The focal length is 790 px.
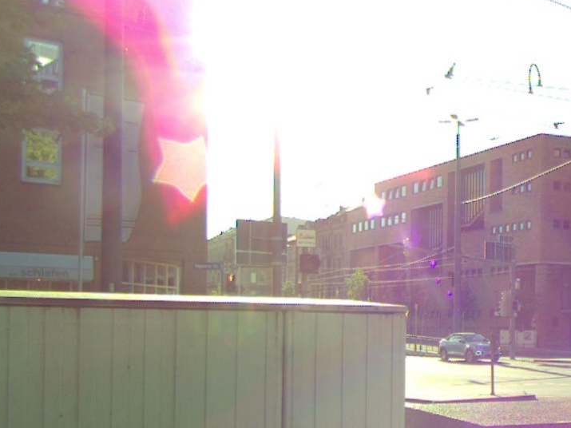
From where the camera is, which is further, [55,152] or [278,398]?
[55,152]

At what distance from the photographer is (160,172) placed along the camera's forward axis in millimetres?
29044

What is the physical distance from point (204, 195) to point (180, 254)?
2208mm

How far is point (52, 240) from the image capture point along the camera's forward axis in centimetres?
2782

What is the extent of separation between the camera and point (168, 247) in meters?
28.8

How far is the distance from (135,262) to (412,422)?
61.0 feet

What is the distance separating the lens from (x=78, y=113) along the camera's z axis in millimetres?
15047

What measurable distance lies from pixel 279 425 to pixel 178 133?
723 inches

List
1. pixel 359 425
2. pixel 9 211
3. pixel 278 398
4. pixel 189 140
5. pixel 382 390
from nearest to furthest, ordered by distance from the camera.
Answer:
pixel 359 425 < pixel 278 398 < pixel 382 390 < pixel 9 211 < pixel 189 140

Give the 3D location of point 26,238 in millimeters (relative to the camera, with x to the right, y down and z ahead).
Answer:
(-7960, 889, 27627)

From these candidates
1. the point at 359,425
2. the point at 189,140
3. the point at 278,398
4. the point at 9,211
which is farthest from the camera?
the point at 189,140

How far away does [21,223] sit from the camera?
27.7m

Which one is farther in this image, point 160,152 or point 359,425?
point 160,152

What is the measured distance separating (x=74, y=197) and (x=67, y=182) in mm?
4937

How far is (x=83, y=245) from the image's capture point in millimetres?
28093

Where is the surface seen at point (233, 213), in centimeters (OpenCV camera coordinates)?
(-196, 4, 3363)

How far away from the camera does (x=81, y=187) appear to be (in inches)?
933

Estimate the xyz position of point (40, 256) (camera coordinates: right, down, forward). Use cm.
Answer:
(-755, 143, 2744)

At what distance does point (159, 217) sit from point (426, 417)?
17630mm

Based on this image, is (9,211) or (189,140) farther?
(189,140)

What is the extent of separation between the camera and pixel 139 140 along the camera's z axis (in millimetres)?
28968

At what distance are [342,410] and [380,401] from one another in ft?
4.14

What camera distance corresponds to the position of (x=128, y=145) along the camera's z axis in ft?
79.5
